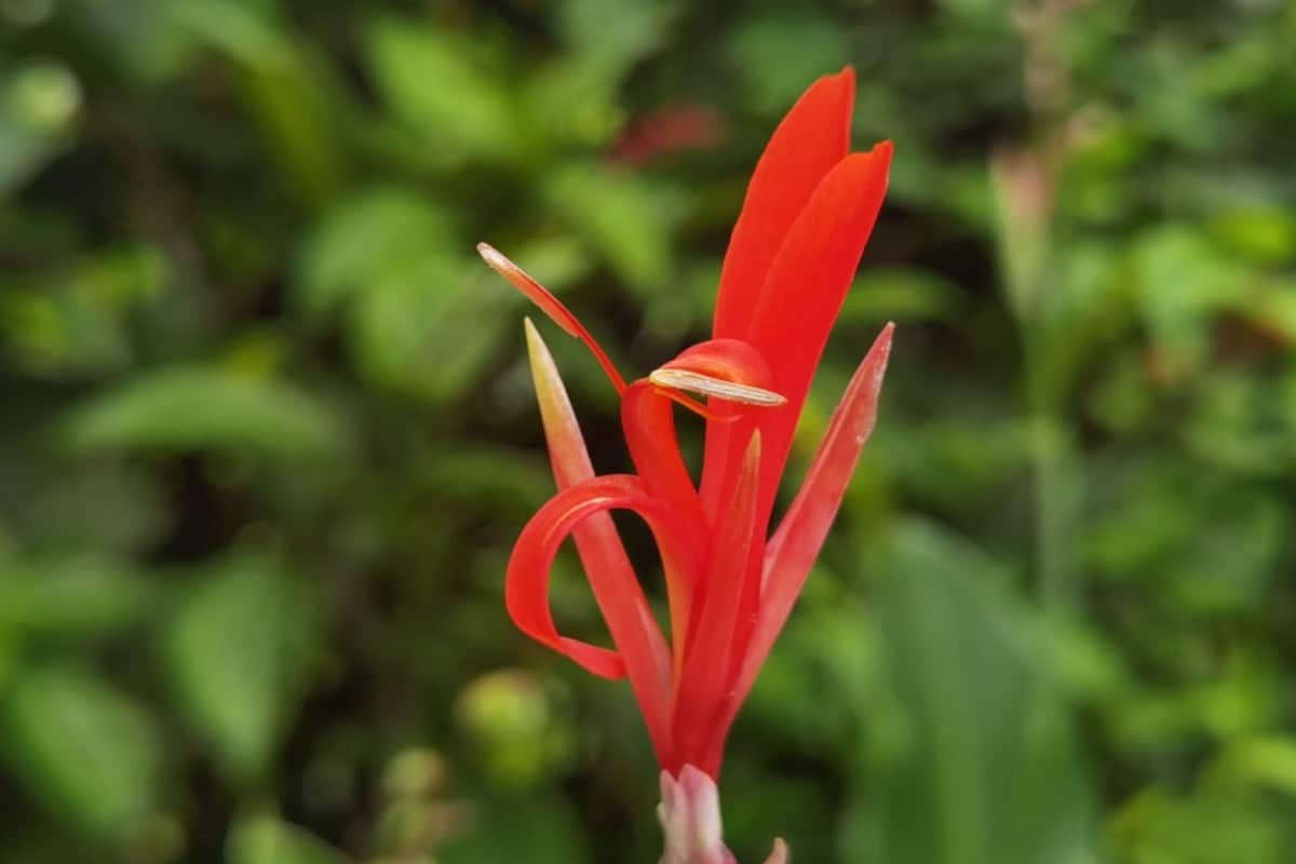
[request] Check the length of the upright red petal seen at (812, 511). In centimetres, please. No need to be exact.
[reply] 4 centimeters
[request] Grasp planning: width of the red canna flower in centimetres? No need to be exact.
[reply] 3 centimeters
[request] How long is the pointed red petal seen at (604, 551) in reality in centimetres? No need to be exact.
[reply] 4 centimeters
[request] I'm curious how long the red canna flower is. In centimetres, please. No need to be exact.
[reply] 6 centimeters
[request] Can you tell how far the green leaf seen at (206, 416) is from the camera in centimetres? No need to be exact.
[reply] 41 centimeters
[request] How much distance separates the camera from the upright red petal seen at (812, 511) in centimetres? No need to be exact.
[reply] 18 centimeters
